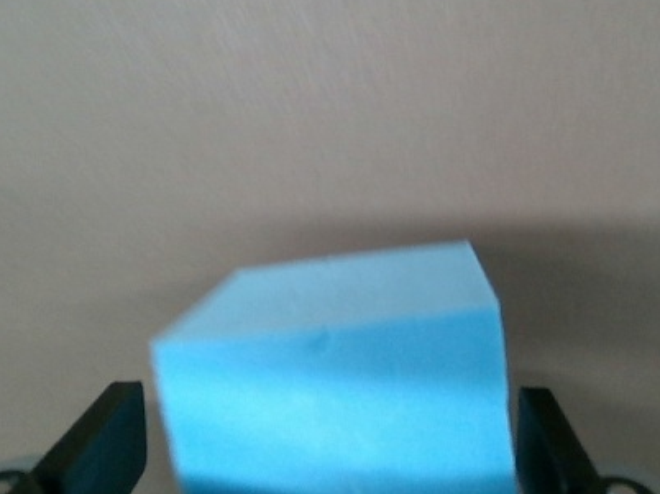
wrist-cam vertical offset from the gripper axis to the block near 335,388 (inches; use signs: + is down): -1.1
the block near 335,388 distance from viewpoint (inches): 4.2
